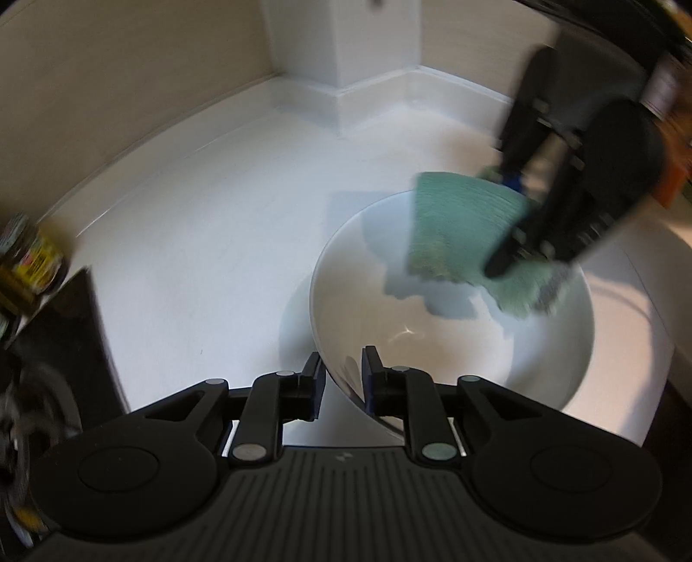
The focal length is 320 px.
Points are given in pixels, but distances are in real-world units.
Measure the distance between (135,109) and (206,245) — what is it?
233 millimetres

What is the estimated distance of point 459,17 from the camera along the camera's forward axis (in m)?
0.276

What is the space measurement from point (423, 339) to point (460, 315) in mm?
30

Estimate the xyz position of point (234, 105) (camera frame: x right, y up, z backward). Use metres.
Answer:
(-0.165, 0.258, -0.393)

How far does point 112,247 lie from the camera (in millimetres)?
311

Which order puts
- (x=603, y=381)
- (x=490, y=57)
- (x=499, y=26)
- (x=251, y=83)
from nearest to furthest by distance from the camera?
1. (x=603, y=381)
2. (x=499, y=26)
3. (x=490, y=57)
4. (x=251, y=83)

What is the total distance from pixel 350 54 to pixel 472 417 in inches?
15.37

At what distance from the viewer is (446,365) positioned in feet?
0.662

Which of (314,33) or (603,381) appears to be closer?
(603,381)

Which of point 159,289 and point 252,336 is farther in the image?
point 159,289

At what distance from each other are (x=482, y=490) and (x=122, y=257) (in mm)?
383

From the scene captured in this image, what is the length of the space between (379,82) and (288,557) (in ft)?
1.465

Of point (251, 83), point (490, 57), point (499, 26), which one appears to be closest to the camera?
point (499, 26)

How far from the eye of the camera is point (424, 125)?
383 millimetres

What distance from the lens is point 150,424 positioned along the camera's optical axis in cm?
6.1

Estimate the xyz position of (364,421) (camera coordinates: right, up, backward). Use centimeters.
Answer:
(1.0, -8.8, -19.4)

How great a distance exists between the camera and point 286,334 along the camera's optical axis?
9.31 inches

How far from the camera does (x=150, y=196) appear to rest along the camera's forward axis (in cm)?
35.3

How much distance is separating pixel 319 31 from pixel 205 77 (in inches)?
6.70

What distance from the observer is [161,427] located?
6.1 centimetres

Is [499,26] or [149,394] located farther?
[499,26]

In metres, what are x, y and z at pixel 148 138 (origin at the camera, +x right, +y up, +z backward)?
(-0.268, 0.196, -0.341)

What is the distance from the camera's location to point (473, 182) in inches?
6.57
